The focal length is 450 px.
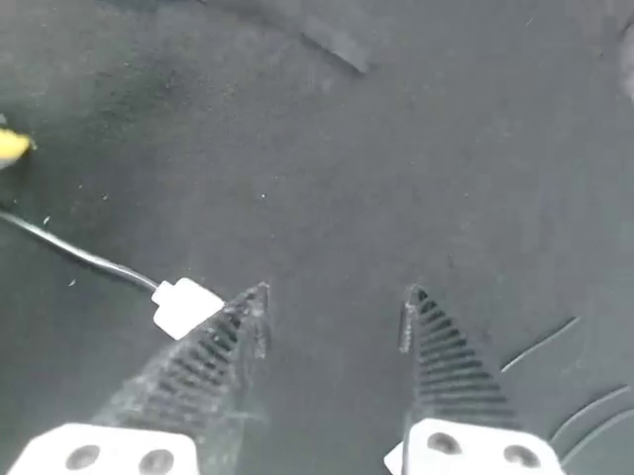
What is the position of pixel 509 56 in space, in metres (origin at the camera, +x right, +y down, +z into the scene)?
(0.140, -0.123, 0.319)

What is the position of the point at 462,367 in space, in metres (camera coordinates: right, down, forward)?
(0.031, 0.028, 0.093)

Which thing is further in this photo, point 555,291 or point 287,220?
point 555,291

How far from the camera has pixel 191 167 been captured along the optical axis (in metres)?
0.276

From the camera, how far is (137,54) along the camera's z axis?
266 mm

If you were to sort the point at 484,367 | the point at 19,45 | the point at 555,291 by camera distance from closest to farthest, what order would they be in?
the point at 484,367, the point at 19,45, the point at 555,291

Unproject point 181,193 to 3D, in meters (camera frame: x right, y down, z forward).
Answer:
(-0.079, -0.023, 0.275)

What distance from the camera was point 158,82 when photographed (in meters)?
0.269

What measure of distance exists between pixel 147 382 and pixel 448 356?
0.203 ft

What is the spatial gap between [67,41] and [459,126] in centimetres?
25.0

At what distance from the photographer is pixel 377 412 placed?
0.313 meters

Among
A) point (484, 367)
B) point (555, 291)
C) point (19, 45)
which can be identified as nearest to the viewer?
point (484, 367)

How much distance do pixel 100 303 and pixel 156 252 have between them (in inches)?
1.69

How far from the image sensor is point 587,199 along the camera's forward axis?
1.109 ft

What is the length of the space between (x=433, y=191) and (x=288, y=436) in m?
0.192

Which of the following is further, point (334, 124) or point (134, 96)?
point (334, 124)

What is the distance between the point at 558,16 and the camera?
326mm

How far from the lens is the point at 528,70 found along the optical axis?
32.2cm

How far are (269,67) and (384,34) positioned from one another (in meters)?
0.081

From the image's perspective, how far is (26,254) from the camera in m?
0.258

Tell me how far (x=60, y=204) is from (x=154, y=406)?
0.218 m

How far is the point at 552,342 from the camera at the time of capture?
337 millimetres

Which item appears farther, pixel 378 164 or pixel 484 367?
pixel 378 164
